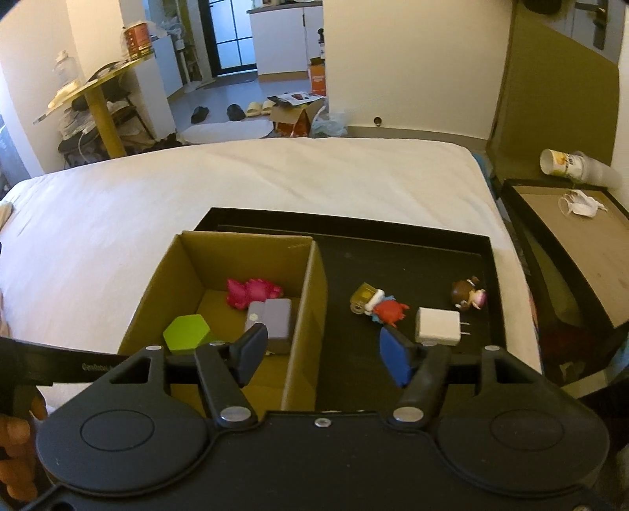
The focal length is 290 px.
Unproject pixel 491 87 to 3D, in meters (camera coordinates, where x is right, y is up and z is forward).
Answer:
(0.829, 0.844, 1.097)

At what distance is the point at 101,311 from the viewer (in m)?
0.330

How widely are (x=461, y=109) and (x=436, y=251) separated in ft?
4.165

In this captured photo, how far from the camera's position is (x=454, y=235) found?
0.346 meters

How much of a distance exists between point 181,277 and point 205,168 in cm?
33.7

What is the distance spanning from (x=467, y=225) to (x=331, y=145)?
0.306 m

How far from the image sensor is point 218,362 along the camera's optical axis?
0.254 feet

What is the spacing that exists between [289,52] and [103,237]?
7.594 feet

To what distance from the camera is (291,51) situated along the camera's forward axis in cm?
200.8

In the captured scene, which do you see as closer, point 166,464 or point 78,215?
point 166,464

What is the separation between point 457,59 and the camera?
3.404ft

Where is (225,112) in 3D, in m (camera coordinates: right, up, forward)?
(-0.691, 1.026, 1.809)

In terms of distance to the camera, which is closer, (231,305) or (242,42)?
(231,305)

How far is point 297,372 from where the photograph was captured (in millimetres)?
186

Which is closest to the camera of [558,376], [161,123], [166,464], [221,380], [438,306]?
[166,464]

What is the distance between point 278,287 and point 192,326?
98mm

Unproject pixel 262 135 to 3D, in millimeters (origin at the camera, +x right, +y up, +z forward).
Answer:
(-327, 655, 1450)

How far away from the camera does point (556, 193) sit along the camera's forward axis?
460 mm

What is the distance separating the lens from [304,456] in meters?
0.045

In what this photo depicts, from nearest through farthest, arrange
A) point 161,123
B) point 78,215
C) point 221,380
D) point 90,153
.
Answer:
point 221,380 < point 78,215 < point 90,153 < point 161,123

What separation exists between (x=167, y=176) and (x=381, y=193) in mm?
431

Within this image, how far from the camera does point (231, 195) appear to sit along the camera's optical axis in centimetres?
47.0
